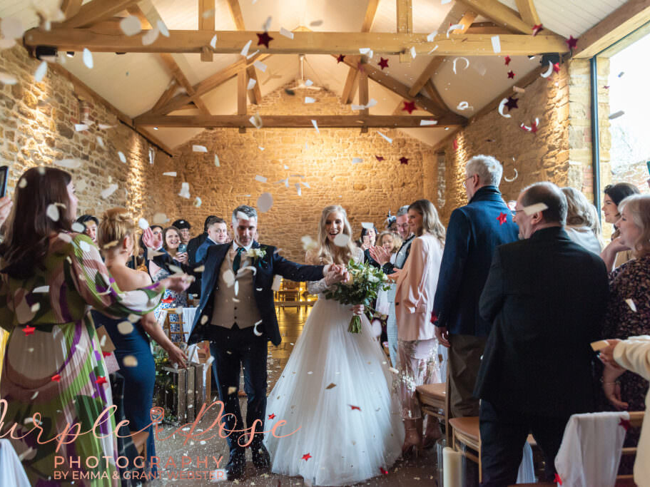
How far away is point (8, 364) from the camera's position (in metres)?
1.51

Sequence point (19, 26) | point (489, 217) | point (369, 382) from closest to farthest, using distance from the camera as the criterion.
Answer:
point (489, 217)
point (369, 382)
point (19, 26)

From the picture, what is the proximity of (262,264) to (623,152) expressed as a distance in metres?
4.48

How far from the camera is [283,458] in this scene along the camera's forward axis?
258cm

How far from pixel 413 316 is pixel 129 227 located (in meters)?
1.75

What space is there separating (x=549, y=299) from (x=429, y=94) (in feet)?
26.8

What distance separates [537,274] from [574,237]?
0.79 metres

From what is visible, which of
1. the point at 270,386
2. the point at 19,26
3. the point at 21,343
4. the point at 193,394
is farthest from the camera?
the point at 19,26

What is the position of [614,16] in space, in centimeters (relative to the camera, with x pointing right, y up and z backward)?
(290, 227, -462)

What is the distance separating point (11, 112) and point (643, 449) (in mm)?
5892

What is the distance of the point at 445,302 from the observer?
7.51ft

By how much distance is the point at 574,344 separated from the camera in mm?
1592

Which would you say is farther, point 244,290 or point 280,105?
point 280,105

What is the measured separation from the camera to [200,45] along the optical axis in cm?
535

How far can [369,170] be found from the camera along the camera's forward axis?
1161cm

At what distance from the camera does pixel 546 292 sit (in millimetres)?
1598

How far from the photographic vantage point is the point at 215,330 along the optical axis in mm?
2658

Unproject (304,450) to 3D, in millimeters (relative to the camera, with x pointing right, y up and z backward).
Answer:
(-113, -1137, -2531)

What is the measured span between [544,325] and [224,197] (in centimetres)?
1046

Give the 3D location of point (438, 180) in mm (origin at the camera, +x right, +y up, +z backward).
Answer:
(2668, 1478, -10877)

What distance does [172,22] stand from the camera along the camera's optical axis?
262 inches

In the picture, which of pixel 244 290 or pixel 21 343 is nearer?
pixel 21 343

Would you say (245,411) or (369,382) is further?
(245,411)
